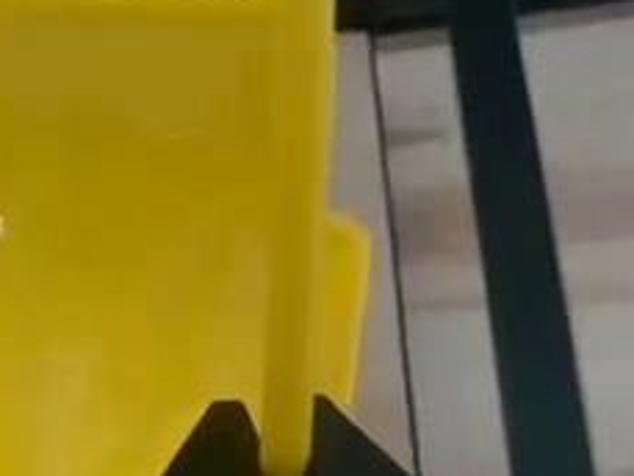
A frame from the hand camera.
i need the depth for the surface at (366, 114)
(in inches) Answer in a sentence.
The surface at (366, 114) appears at a camera distance of 12.7 inches.
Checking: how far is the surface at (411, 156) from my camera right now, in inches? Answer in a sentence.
The surface at (411, 156) lies at roughly 13.5 inches from the camera.
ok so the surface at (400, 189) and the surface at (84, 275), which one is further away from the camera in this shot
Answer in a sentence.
Checking the surface at (400, 189) against the surface at (84, 275), the farther from the camera turns out to be the surface at (400, 189).
